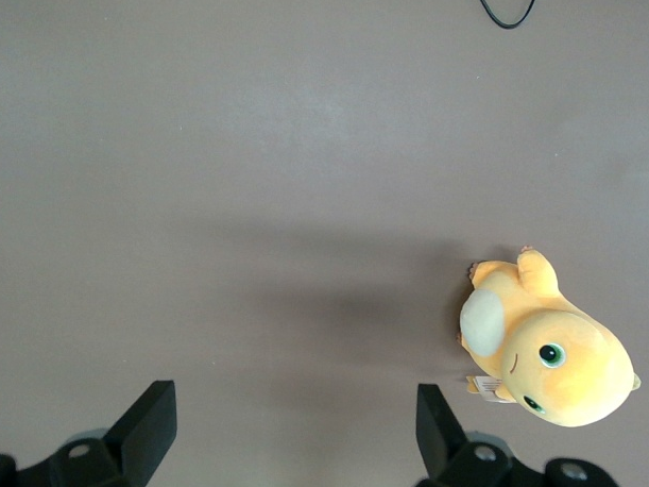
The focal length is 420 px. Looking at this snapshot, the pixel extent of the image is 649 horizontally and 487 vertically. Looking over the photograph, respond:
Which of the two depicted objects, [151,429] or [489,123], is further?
[489,123]

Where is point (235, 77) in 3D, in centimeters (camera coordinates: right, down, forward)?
(-11.4, -21.3, 54.1)

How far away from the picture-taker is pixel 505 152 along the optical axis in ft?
1.820

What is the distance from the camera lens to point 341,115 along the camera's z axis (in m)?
0.548

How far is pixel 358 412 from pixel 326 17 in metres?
0.551

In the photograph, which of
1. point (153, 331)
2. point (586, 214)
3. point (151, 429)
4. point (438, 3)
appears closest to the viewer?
point (151, 429)

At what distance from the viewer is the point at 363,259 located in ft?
1.933

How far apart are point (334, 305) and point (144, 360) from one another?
28.9cm

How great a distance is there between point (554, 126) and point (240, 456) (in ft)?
2.145

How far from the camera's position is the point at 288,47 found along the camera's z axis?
53.3 centimetres

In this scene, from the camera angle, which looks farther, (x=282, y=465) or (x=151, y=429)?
(x=282, y=465)

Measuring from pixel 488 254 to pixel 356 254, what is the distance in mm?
183

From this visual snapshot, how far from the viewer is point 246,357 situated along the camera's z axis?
0.623 m

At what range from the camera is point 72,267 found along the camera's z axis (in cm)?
59.5

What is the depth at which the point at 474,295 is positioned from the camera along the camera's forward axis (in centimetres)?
54.3

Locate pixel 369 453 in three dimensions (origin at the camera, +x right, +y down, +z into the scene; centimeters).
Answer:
(6.9, 32.2, 65.2)

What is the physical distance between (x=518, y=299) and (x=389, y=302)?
0.578ft

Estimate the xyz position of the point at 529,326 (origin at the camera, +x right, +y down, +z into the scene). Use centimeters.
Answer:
(21.4, 8.7, 43.9)

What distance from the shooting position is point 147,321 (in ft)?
2.009

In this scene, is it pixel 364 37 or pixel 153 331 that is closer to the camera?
pixel 364 37

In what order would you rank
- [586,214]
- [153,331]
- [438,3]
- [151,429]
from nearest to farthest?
[151,429], [438,3], [586,214], [153,331]

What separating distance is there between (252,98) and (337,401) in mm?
449

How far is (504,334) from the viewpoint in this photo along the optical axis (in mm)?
489
